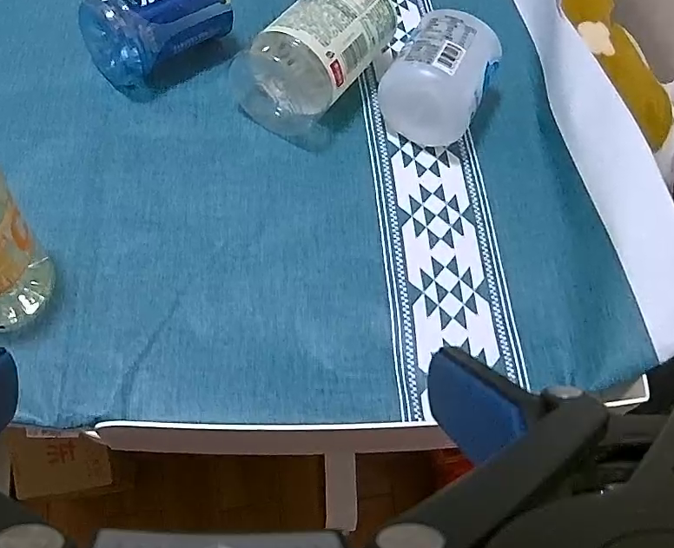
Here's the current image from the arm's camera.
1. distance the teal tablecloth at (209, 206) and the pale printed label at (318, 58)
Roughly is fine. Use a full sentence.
The distance of the teal tablecloth at (209, 206) from the pale printed label at (318, 58) is about 11 cm.
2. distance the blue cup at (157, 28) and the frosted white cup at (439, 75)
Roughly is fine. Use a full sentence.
The distance of the blue cup at (157, 28) from the frosted white cup at (439, 75) is about 17 cm.
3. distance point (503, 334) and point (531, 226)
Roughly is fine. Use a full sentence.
The distance of point (503, 334) from point (531, 226) is about 7 cm.
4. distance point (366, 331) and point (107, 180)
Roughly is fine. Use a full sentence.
The distance of point (366, 331) from point (107, 180) is about 18 cm.
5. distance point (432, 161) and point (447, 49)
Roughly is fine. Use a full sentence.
The distance of point (432, 161) from point (447, 49) is about 7 cm.
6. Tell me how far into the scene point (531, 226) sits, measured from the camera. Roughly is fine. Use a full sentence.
From where the picture was taken, point (531, 226) is about 38 cm away.
